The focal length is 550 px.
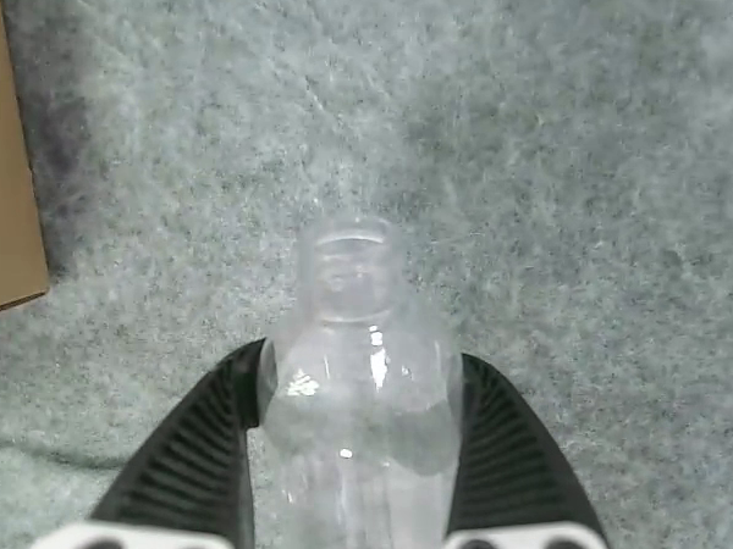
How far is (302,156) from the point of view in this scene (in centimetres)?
19.0

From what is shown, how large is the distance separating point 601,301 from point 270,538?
14.6 centimetres

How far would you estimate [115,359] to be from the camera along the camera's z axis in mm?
202

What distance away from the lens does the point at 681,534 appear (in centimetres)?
19.9

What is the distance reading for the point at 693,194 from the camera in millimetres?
185

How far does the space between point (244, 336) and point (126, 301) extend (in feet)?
0.143

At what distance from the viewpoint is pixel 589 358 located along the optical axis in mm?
193

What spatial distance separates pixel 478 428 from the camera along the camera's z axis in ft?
0.341

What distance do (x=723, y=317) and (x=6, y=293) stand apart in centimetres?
23.5

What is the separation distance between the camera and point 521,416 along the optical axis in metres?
0.104

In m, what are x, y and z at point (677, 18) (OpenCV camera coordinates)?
(0.102, -0.084, 0.179)

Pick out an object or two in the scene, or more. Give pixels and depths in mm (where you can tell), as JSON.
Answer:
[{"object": "cardboard box", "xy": [6, 166], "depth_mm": 178}, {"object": "clear uncapped bottle", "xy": [354, 337]}]

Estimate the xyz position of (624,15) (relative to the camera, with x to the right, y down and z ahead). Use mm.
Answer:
(85, -85, 180)

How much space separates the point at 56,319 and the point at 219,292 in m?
0.059

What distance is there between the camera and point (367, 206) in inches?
7.50
